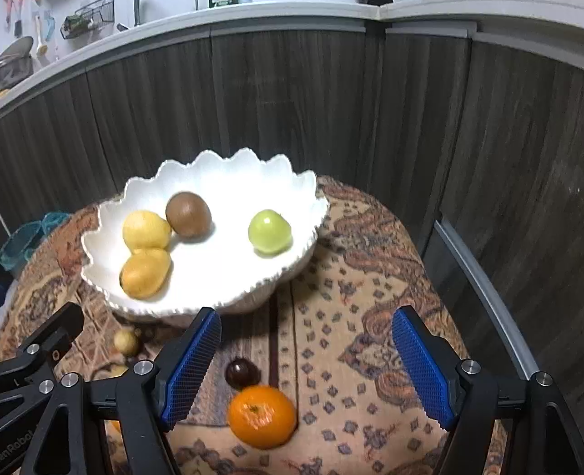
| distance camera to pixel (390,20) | 19.4 inches |
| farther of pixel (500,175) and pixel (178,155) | pixel (178,155) |
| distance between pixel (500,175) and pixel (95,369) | 20.6 inches |
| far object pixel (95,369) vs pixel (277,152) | pixel (277,152) |
